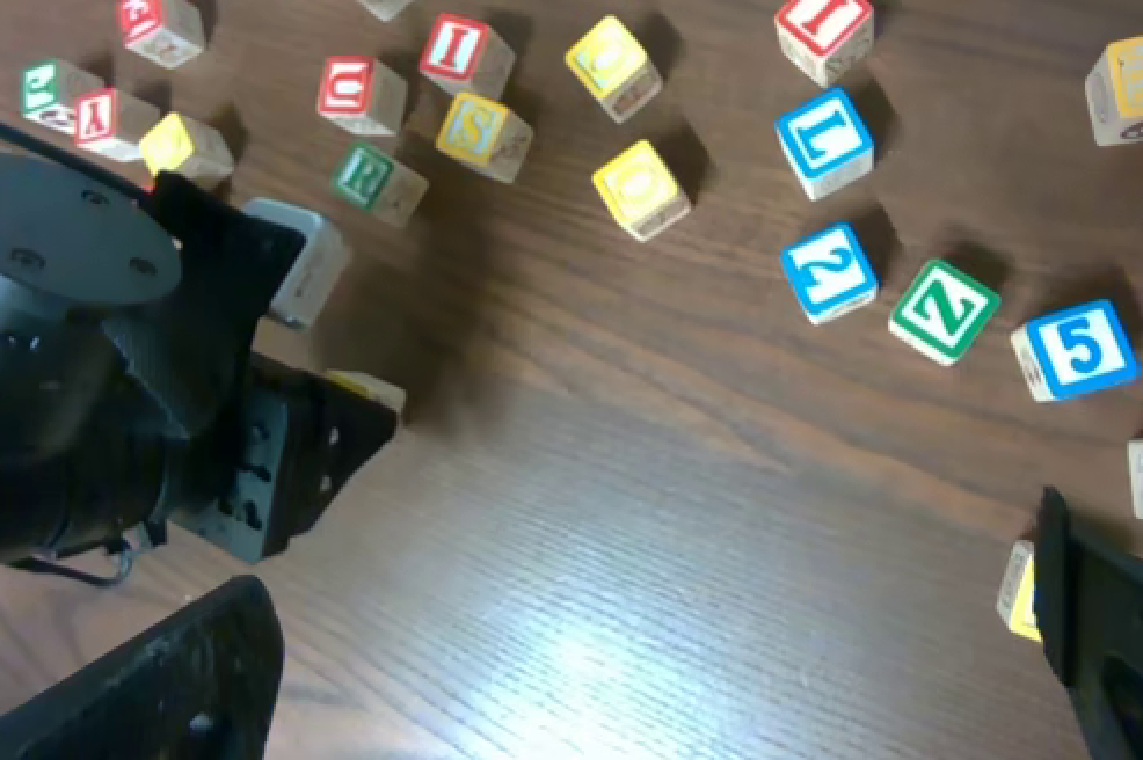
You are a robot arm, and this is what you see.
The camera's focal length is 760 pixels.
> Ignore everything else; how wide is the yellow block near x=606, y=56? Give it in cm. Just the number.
3
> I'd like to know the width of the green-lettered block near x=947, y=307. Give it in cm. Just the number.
3
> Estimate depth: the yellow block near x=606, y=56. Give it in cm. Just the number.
34
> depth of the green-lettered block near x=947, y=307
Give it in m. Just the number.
0.28
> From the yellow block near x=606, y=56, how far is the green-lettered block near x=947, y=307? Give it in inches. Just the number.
7
